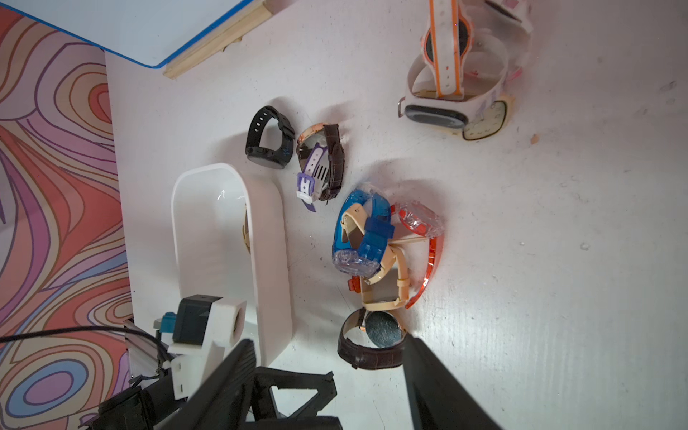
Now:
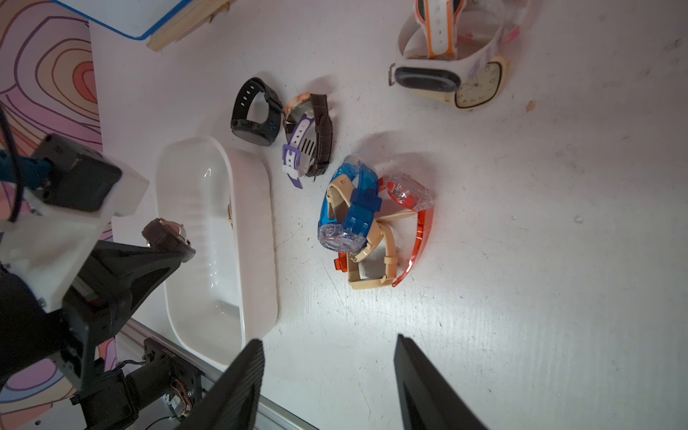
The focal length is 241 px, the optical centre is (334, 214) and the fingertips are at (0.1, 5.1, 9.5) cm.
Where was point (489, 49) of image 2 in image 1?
[494, 92]
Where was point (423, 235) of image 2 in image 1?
[435, 260]
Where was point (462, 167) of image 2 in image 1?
[470, 195]
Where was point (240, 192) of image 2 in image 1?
[256, 217]
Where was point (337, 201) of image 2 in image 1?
[350, 227]
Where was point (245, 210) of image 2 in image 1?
[261, 234]
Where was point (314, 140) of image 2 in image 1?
[326, 167]
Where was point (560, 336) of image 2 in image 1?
[571, 357]
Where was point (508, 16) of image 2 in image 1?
[511, 58]
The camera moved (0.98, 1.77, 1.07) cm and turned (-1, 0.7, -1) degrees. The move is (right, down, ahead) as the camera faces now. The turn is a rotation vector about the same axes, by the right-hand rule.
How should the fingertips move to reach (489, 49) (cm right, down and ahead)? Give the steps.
Match in image 1: (494, 92)
Lens distortion: small
Corrected for the turn = (494, 92) rotated by (1, -0.7, 1) degrees = (493, 90)
Disparity in y = 90 - 49 = 41 px
Pixels from centre = 90 - 214 = -124 px
Depth = (focal length * move down - pixels from centre * move ahead) / disparity = (241 * 1.77 - (-124) * 1.07) / 41 = (426.57 - (-132.68)) / 41 = 559.25 / 41 = 13.6 cm
Right of the camera ~ 8.7 cm
Down from the camera ~ -8.7 cm
Offset = (right, down, depth) - fingertips = (8.7, -8.7, 13.6) - (0.1, 5.1, 9.5) = (8.6, -13.8, 4.1) cm
Between the fingers? no
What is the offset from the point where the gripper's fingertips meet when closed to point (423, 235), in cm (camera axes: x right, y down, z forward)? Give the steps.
Match in image 1: (435, 260)
Lens distortion: small, but non-square pixels can throw off triangulation
Estimated depth ~ 20.3 cm
Right of the camera = (x - centre x) * depth / focal length = (423 - 334) * 20.3 / 241 = 7.5 cm
Down from the camera = (y - centre y) * depth / focal length = (235 - 214) * 20.3 / 241 = 1.8 cm
Offset = (right, down, depth) - fingertips = (7.5, 1.8, 20.3) - (0.1, 5.1, 9.5) = (7.4, -3.3, 10.8) cm
Between the fingers? no
